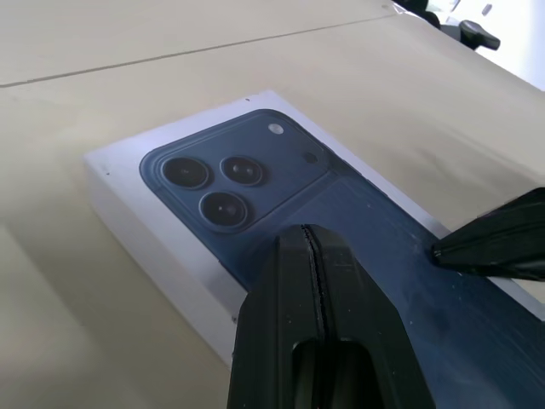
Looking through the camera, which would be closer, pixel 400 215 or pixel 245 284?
pixel 245 284

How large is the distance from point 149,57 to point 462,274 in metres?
0.203

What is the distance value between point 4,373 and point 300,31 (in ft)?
1.072

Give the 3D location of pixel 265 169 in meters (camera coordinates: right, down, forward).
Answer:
(-0.003, -0.014, 0.126)

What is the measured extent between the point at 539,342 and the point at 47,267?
169mm

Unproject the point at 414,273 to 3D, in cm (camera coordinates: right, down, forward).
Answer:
(5.1, 2.5, 12.1)

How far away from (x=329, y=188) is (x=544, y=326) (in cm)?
9.3

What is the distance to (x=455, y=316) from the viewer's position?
0.115 m

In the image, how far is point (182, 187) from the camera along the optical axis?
10.7 centimetres

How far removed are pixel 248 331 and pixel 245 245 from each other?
39mm

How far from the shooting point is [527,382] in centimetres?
10.6

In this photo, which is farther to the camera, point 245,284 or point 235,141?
point 235,141

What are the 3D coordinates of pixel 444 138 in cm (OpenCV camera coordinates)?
(14.7, -5.9, 28.5)

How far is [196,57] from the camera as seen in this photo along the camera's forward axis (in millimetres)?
220

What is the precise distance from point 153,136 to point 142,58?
10.6 cm

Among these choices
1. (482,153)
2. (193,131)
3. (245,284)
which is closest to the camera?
(245,284)

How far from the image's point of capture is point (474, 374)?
10.3 centimetres

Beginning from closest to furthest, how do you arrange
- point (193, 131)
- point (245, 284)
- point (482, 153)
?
point (245, 284) < point (193, 131) < point (482, 153)

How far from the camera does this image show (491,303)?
0.123 metres

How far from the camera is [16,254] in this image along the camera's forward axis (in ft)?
0.347

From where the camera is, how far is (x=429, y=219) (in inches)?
5.58

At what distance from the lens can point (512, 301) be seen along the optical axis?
0.417ft
